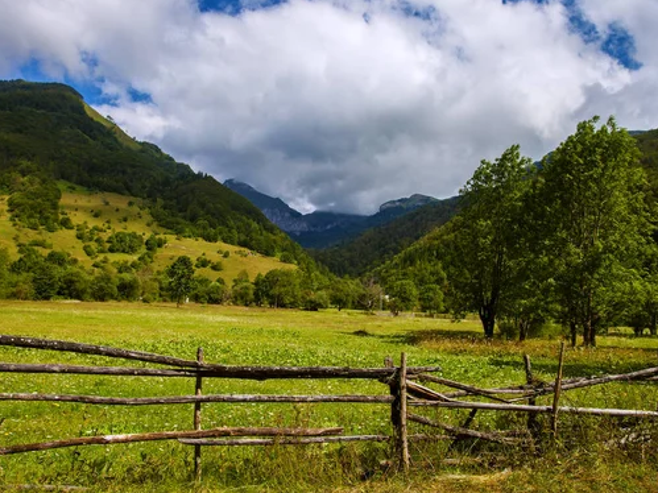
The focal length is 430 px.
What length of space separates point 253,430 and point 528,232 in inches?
1460

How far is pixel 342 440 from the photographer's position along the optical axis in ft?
28.1

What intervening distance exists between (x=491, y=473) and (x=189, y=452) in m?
6.14

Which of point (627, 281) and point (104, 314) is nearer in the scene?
point (627, 281)

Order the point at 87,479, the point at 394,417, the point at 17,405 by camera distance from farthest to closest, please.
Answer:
the point at 17,405 > the point at 394,417 > the point at 87,479

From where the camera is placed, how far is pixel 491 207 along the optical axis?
1650 inches

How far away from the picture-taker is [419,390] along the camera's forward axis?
9180 mm

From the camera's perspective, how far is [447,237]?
46.2 meters

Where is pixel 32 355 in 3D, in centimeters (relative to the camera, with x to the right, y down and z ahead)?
(-1749, 642, 2493)

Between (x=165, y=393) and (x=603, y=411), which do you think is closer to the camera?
(x=603, y=411)

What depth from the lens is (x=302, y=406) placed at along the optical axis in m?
15.5

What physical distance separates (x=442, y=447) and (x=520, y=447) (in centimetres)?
202

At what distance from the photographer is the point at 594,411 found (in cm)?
1018

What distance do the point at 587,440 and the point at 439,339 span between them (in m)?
32.0

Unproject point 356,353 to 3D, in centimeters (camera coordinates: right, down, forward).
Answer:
(201, 788, 3169)

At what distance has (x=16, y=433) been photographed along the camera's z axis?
11.0 meters

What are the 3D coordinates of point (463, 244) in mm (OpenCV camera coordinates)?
(13191, -170, 42976)

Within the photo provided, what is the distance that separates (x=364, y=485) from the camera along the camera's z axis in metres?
7.91

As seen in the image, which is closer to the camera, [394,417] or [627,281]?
[394,417]

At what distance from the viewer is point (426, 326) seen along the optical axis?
73139 mm

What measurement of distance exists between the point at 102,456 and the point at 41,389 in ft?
29.4

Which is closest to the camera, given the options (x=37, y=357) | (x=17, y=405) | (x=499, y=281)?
(x=17, y=405)

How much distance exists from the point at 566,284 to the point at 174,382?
30176 millimetres
